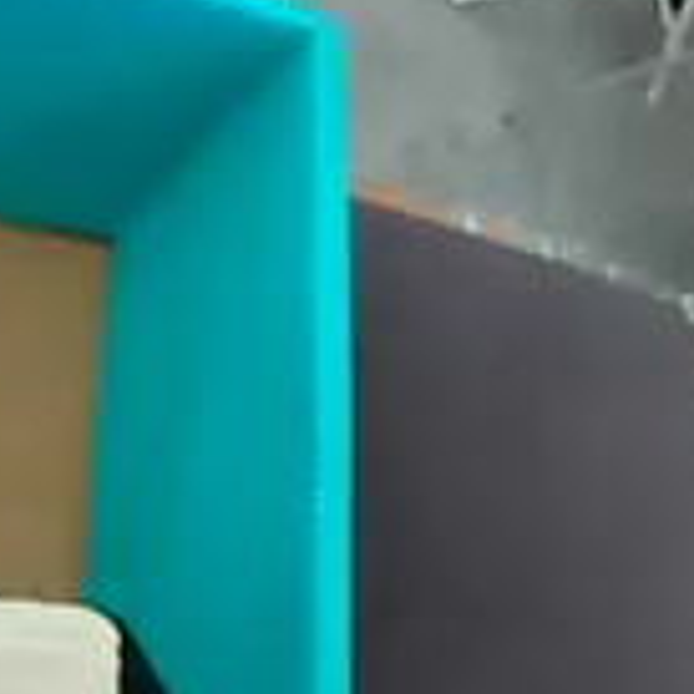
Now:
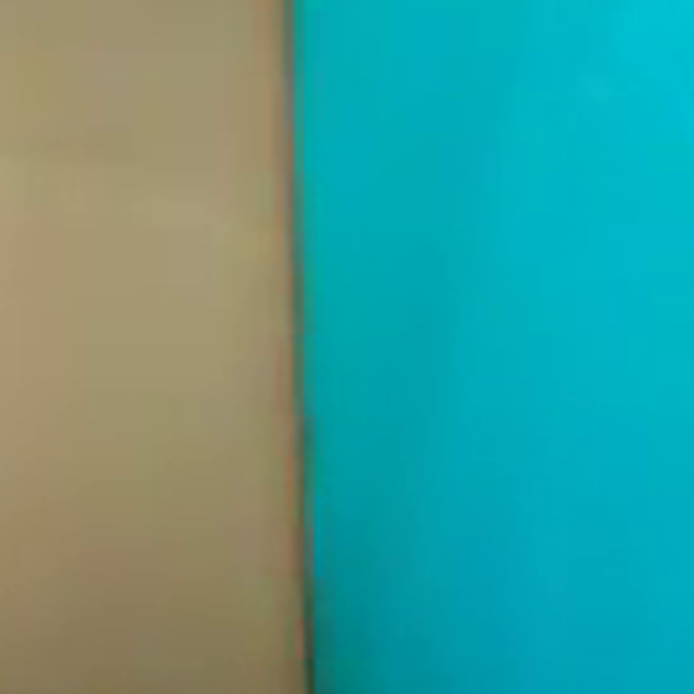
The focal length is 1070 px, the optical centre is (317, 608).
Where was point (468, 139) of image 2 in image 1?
[159, 509]
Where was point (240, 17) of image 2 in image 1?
[66, 384]
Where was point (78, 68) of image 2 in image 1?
out of view
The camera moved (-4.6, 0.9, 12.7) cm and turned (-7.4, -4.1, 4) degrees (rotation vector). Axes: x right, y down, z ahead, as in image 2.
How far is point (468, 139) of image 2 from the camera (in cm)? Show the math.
In image 1: (159, 509)
Lens distortion: too large to triangulate
Depth ≈ 14.1 cm
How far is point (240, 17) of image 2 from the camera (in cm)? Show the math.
In image 1: (66, 384)
Lens distortion: too large to triangulate
Depth ≈ 18.2 cm
